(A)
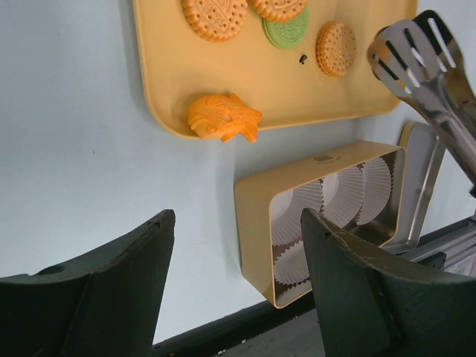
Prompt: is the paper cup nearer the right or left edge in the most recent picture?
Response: right

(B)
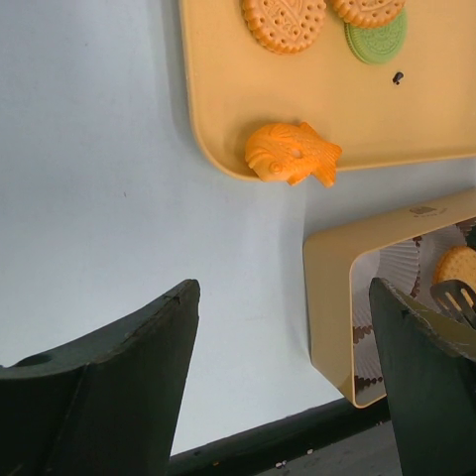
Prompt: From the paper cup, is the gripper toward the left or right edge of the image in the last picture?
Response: left

